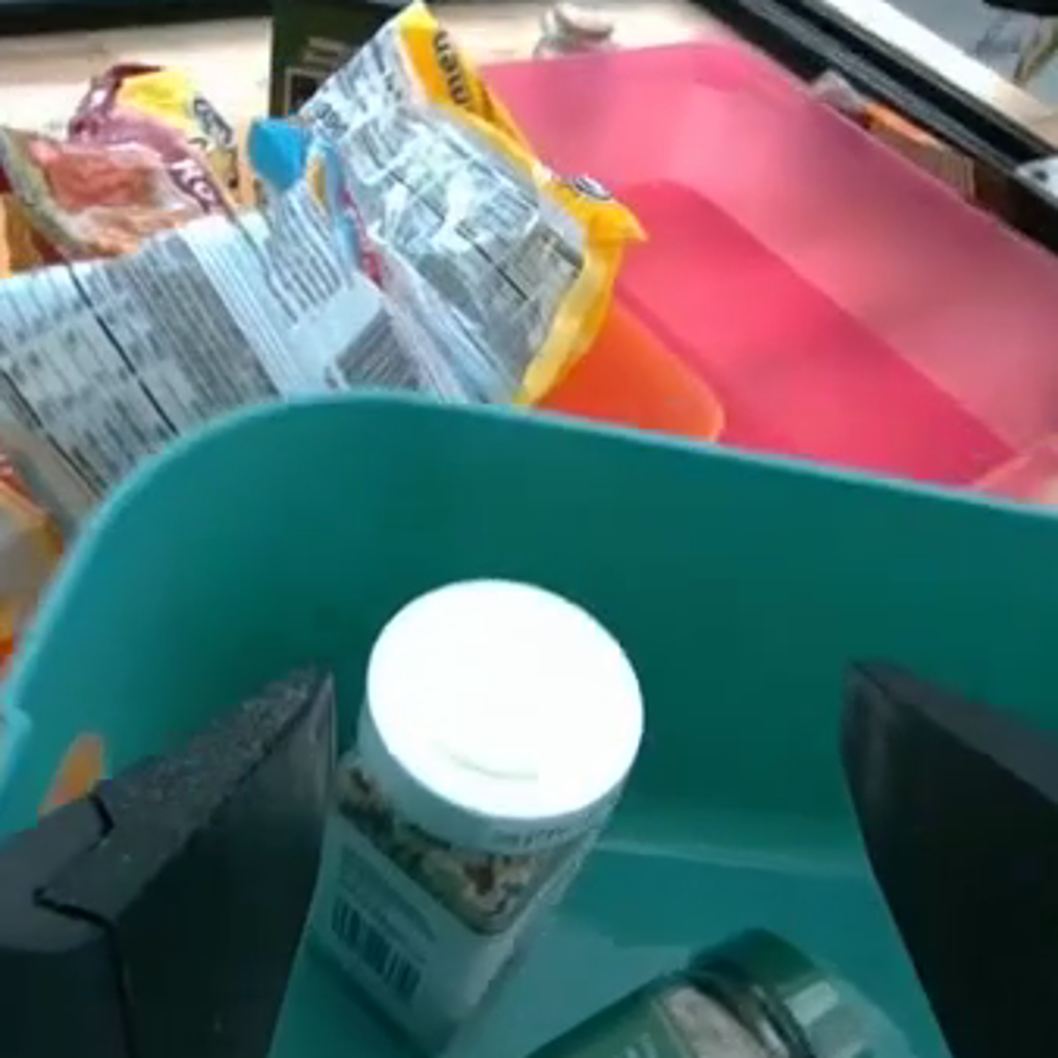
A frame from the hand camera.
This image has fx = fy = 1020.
Question: If the wrist camera were aimed at the white lid, which way should it pan to aim at the green-lidded spice jar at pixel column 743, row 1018, left or right?
A: left B: right
Answer: B: right

Question: If the camera image is displayed rotated a half-turn, which side, left or right, would the green-lidded spice jar be on relative to the white lid?
A: left B: right
Answer: A: left

Question: Viewing this photo on a small screen that starts at the top and scrolls down, which of the white lid or the green-lidded spice jar comes into view first?
A: the white lid B: the green-lidded spice jar
Answer: A: the white lid

